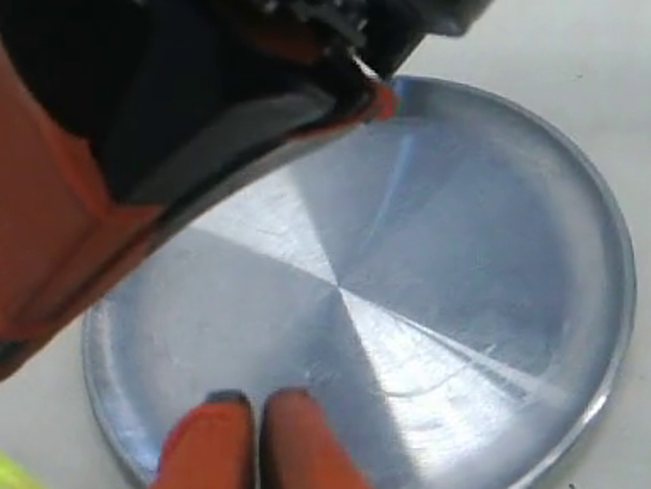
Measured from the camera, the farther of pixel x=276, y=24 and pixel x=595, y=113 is pixel x=595, y=113.
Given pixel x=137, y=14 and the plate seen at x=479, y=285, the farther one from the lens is the plate seen at x=479, y=285.
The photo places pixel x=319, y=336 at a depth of 41 centimeters.
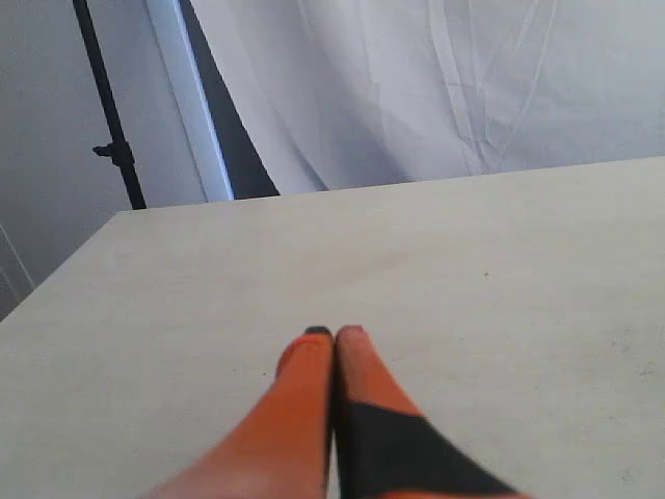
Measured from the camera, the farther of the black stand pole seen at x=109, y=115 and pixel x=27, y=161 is pixel x=27, y=161.
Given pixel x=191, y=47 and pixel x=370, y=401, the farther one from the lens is pixel x=191, y=47.
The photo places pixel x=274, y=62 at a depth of 81 centimeters.
